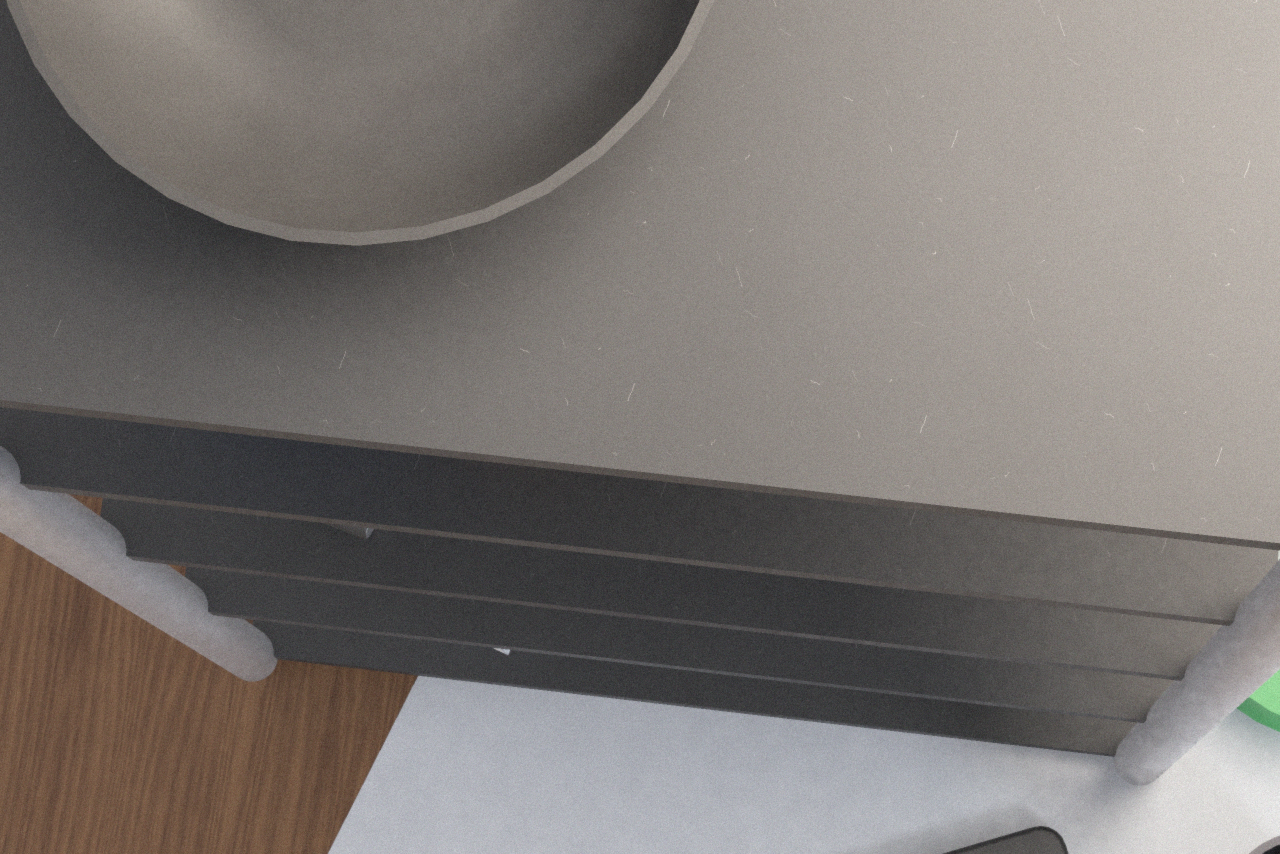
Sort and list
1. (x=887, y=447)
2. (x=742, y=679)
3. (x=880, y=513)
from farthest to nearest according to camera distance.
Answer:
1. (x=742, y=679)
2. (x=880, y=513)
3. (x=887, y=447)

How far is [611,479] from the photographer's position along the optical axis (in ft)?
3.34

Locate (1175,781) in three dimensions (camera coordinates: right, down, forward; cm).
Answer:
(20.9, 13.9, 146.1)

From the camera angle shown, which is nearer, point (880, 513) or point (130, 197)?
point (130, 197)

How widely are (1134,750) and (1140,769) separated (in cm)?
3.0

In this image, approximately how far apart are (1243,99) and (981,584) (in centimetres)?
18.8

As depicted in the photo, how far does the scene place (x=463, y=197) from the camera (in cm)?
84.8

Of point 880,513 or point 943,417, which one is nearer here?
point 943,417

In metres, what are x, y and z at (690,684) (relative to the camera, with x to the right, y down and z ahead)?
(0.020, 0.101, 1.466)

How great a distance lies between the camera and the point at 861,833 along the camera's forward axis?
1464mm

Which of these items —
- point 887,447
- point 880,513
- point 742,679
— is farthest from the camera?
point 742,679

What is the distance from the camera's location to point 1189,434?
85.9cm

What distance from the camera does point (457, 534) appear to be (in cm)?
102.2

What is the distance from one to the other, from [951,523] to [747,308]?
16.3 centimetres

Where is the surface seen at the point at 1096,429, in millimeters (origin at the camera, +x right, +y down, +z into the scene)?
(105, 1, 860)

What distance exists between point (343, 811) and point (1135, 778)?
12.24 inches

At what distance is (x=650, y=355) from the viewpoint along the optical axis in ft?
2.85

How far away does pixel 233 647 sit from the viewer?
1.40 meters

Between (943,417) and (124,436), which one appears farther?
(124,436)

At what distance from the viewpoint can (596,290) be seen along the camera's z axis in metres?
0.87

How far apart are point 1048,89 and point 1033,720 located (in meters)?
0.62

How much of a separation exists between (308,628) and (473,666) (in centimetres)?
6.7

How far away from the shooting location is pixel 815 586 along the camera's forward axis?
1164 mm
